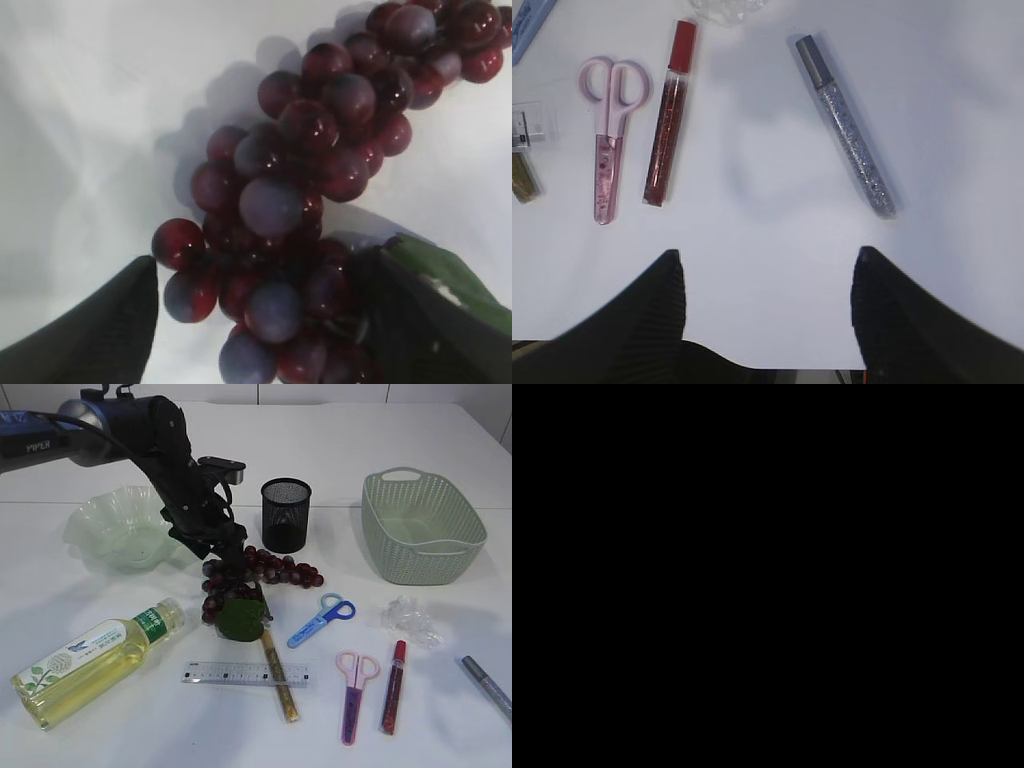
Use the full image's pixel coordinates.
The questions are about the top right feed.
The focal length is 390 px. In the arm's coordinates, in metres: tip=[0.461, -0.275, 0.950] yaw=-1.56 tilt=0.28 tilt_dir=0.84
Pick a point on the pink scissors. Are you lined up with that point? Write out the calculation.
Pink scissors: pixel (608, 135)
Going straight down, the gripper lands at: (808, 160)
Error right in the image ≈ -0.145 m
Error up in the image ≈ 0.015 m
Image right, in the arm's axes = (cos(yaw), sin(yaw)) = (cos(-1.56), sin(-1.56)) = (0.011, -1.000)
Image up, in the arm's axes = (-sin(yaw), cos(yaw)) = (1.000, 0.011)
Move = error right × image right + error up × image up = -0.145 × (0.011, -1.000) + 0.015 × (1.000, 0.011) = (0.013, 0.145) m
Goal = tip + move = (0.461, -0.275) + (0.013, 0.145) = (0.474, -0.130) m
Length of the move = √(0.013² + 0.145²) = 0.146 m
Lined up (within 0.02 m)? 0.146 ≥ 0.02, so no
